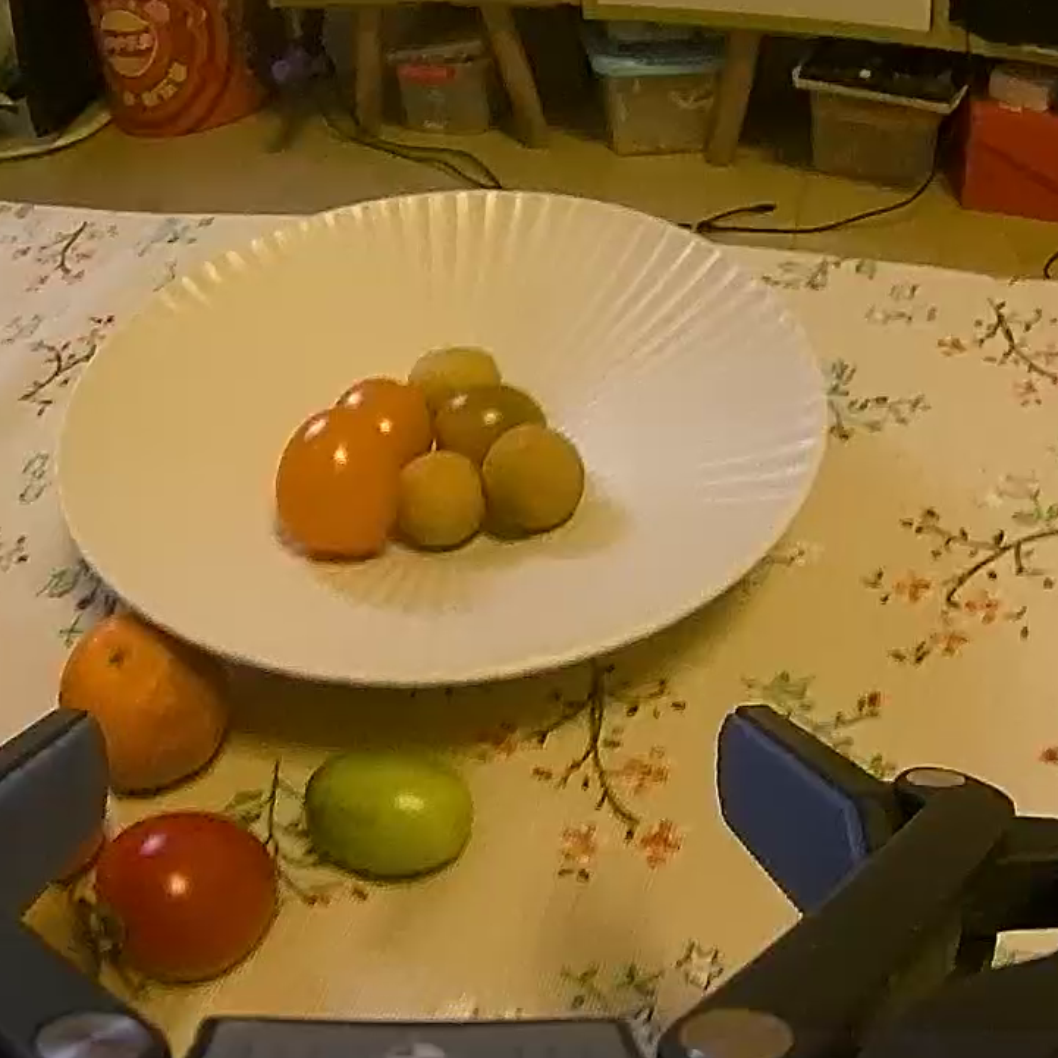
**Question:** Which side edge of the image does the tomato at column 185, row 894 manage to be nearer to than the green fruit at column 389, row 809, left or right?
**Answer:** Left.

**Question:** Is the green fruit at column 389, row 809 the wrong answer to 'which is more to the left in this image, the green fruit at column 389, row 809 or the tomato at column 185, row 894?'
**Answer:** Yes.

